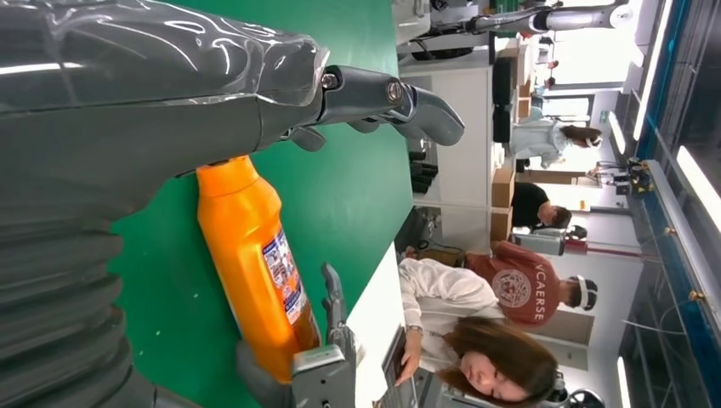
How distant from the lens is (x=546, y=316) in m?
2.07

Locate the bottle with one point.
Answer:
(255,272)

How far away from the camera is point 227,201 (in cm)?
32.7

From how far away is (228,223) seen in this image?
12.94 inches
